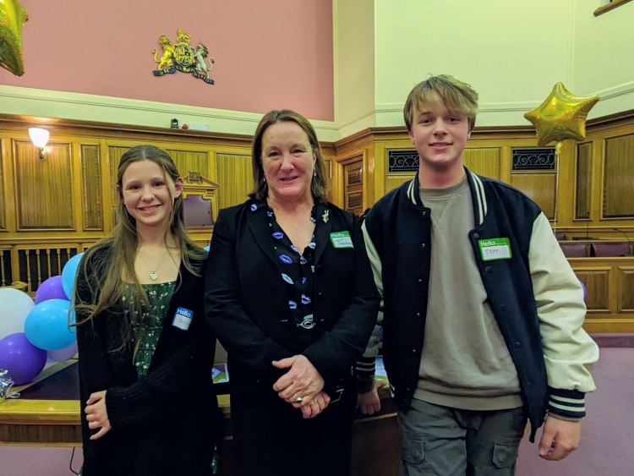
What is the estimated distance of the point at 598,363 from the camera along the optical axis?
3633 mm

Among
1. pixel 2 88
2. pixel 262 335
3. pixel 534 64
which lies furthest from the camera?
pixel 534 64

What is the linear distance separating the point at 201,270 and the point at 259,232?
26 centimetres

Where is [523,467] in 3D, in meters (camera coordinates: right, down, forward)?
(1.14, 1.27, 2.15)

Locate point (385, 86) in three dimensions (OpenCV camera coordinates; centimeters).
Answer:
(119, -264, 681)

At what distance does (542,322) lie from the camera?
109cm

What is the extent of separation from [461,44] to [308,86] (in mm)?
2845

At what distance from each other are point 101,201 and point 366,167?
4455 millimetres

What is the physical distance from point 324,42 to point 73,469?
7.75 metres

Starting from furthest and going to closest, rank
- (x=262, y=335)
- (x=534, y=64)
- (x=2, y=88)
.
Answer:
(x=534, y=64) → (x=2, y=88) → (x=262, y=335)

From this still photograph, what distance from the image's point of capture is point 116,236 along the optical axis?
1.25 m

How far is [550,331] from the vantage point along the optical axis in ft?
3.49

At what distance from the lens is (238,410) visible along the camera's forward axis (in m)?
1.07

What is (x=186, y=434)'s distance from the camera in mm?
1141

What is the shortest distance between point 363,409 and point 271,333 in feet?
1.79

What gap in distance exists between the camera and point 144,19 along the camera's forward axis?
21.1ft

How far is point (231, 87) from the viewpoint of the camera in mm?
7098

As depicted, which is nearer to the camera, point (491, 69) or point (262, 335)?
point (262, 335)

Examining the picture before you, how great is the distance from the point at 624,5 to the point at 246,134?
21.0ft

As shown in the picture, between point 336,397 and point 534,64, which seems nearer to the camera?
point 336,397

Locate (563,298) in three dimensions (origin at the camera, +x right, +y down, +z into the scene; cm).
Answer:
(66, 16, 105)

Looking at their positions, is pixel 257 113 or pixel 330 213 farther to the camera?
pixel 257 113

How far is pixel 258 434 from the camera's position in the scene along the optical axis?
3.41ft
